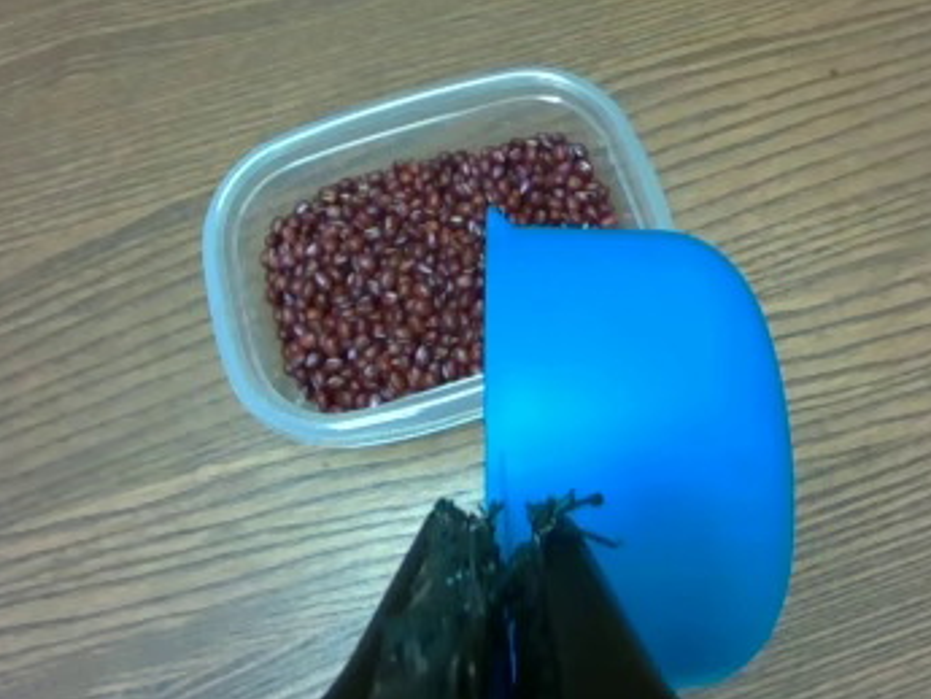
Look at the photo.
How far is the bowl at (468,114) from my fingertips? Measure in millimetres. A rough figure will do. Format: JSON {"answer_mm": 250}
